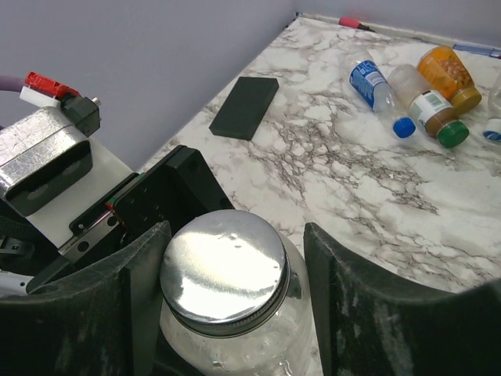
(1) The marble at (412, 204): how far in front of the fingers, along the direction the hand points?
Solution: 0.200 m
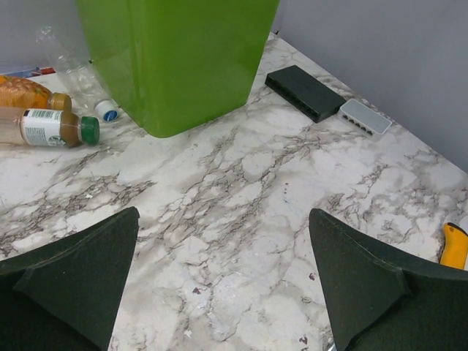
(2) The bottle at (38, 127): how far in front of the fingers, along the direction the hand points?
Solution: 0.227 m
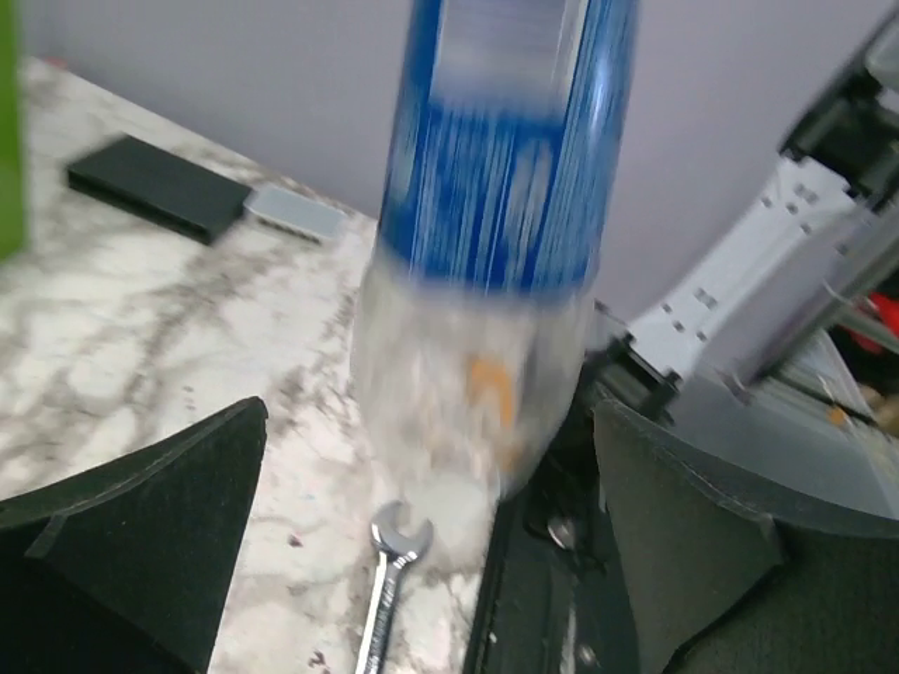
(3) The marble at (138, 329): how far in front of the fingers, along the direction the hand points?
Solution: 0.227 m
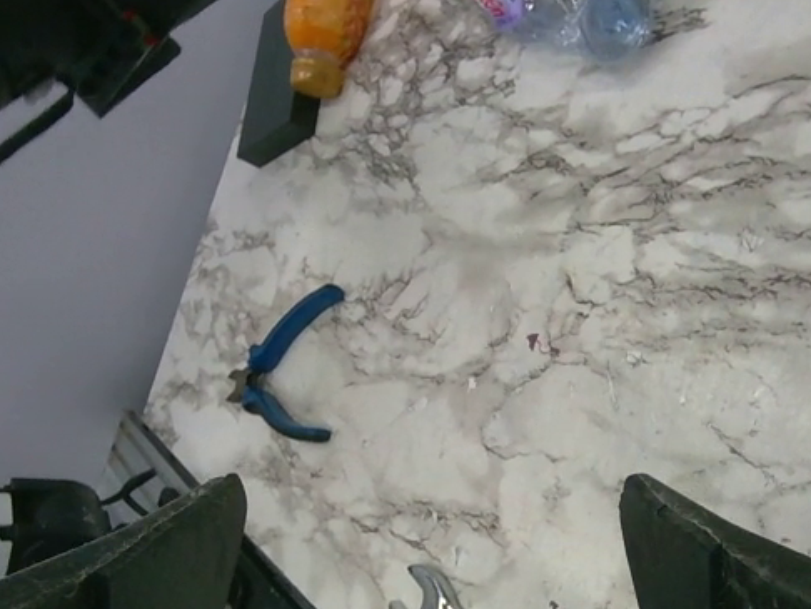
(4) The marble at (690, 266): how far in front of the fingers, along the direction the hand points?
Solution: 0.149 m
